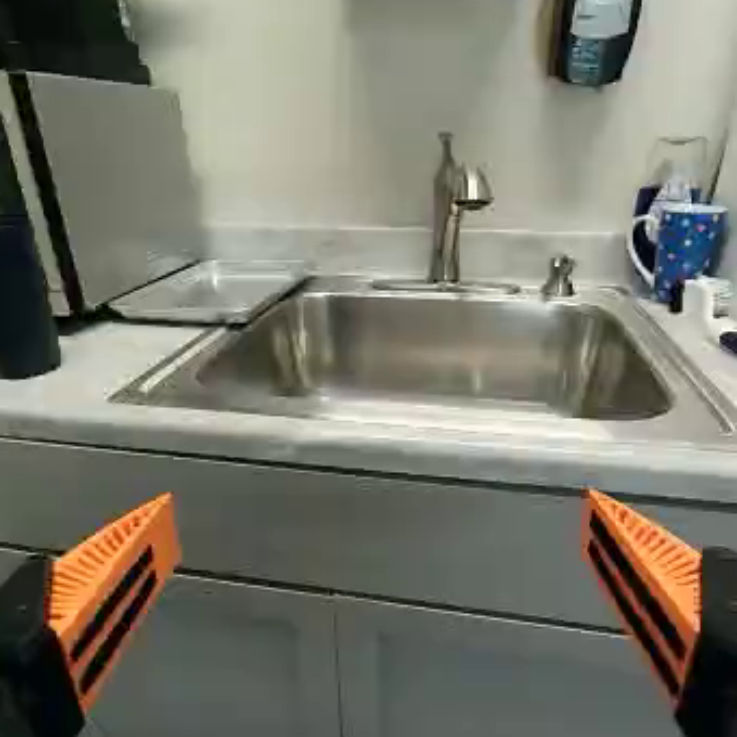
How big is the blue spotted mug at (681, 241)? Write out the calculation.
True span ~ 12.5 cm
Opposite edges: (658, 205), (703, 274)
Apparent span = sqrt((703 - 658)**2 + (274 - 205)**2) = 82 px
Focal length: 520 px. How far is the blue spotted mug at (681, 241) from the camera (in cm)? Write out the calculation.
Distance = focal length * true span / apparent span = 520 * 12.5 / 82 = 79.3 cm
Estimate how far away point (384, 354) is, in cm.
93.2
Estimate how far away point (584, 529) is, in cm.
47.0
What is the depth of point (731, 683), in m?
0.110
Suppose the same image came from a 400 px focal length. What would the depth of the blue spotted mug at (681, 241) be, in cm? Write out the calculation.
Distance = focal length * true span / apparent span = 400 * 12.5 / 82 = 61.0 cm
